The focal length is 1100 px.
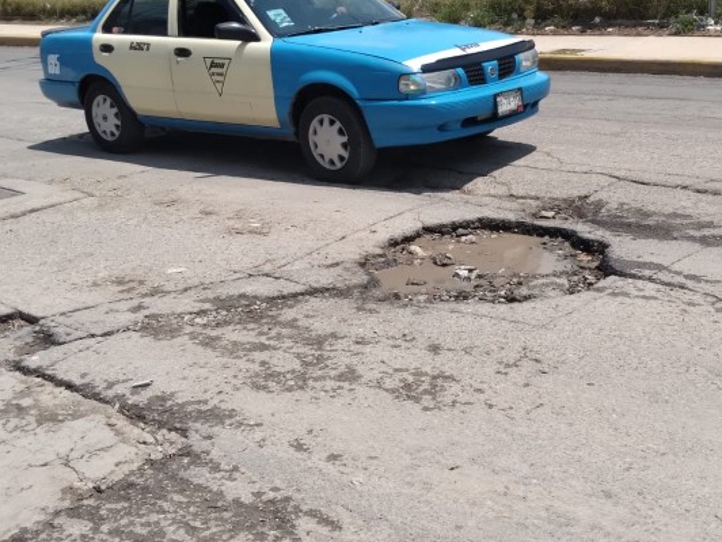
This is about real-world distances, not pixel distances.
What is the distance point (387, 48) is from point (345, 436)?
4247 millimetres

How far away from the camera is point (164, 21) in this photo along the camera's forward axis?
9392 millimetres

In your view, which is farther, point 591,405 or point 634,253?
point 634,253

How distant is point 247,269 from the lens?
6576 mm

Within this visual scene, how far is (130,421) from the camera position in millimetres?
4740

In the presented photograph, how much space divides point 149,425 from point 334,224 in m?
2.84

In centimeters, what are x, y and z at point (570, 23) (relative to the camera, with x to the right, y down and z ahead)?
(322, -380, 1670)

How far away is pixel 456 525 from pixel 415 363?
140cm

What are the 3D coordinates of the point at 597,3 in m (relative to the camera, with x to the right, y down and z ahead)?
(3.56, -4.03, 16.31)

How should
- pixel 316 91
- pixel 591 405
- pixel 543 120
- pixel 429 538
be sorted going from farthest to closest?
pixel 543 120
pixel 316 91
pixel 591 405
pixel 429 538

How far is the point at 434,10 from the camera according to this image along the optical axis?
18.3 m

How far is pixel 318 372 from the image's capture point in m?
5.07

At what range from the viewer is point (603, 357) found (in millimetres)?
4953

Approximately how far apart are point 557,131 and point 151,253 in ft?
14.0

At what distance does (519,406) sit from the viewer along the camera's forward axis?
15.0 feet

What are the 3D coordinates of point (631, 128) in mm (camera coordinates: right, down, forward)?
(2415, -1270, 9695)

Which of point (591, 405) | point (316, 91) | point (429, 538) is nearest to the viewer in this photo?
point (429, 538)

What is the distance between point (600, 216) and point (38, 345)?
11.5ft

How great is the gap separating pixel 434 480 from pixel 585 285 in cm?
220

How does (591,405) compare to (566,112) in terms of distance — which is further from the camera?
(566,112)

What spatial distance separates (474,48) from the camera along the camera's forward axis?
26.7 ft

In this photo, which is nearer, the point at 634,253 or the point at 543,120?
the point at 634,253

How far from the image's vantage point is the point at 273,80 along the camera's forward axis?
332 inches
